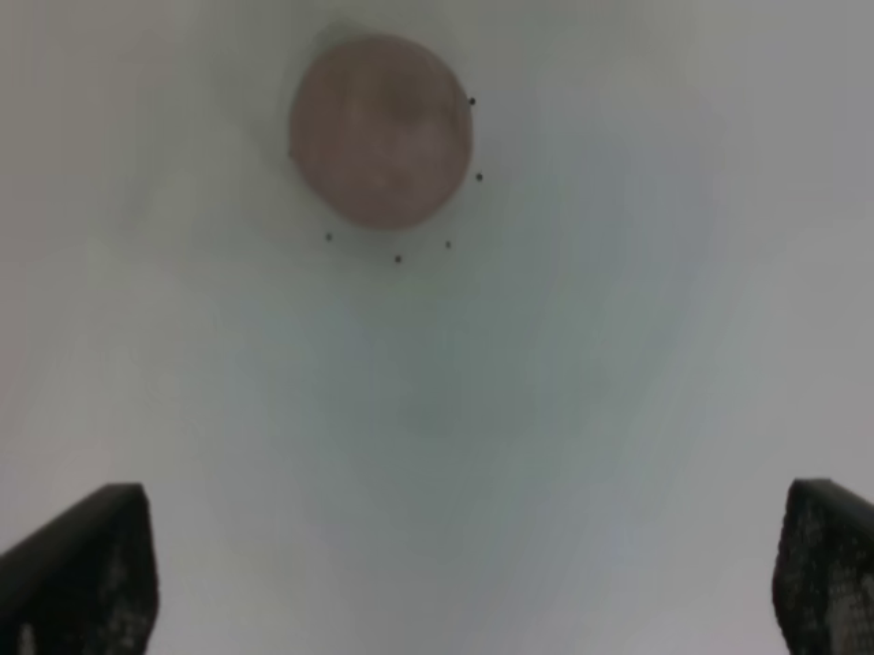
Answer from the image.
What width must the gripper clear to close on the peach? 0.071 m
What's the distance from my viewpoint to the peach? 0.285 m
